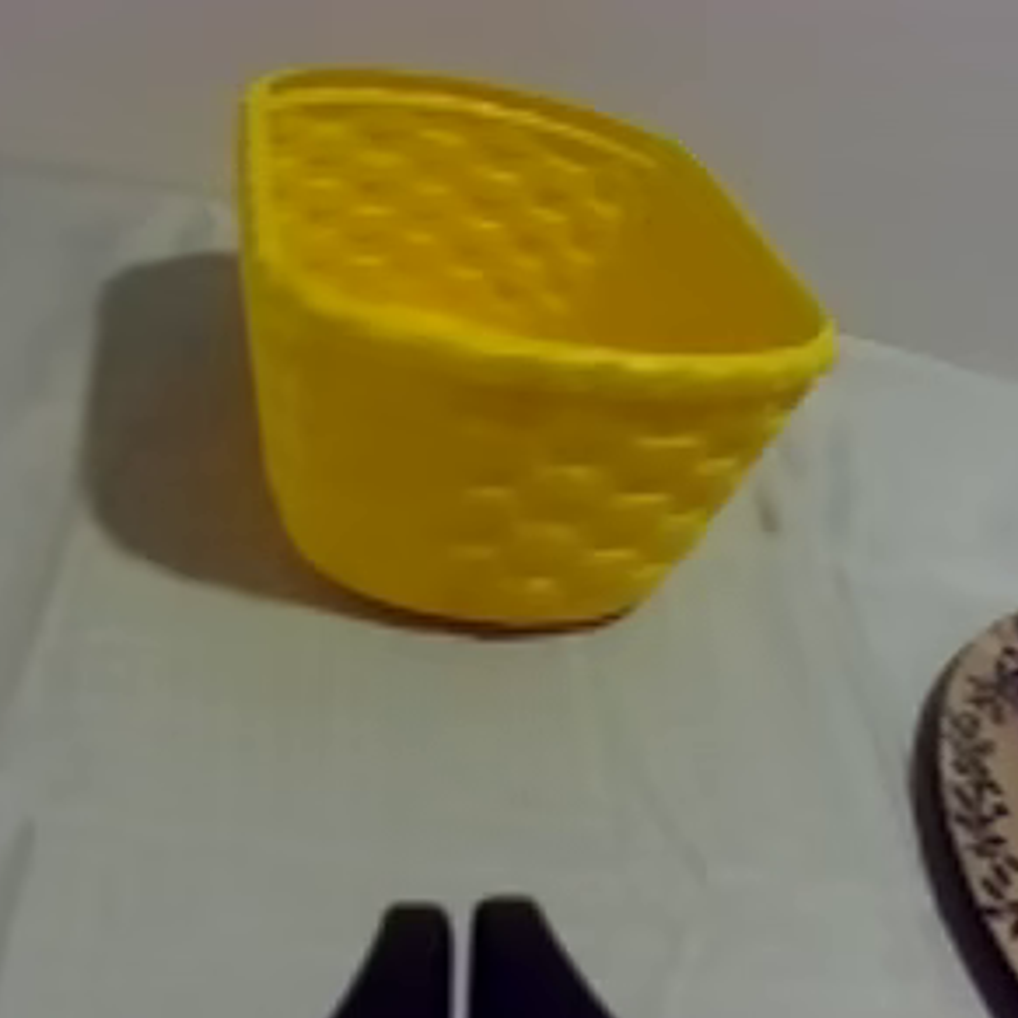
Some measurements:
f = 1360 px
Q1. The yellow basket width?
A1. 17.8 centimetres.

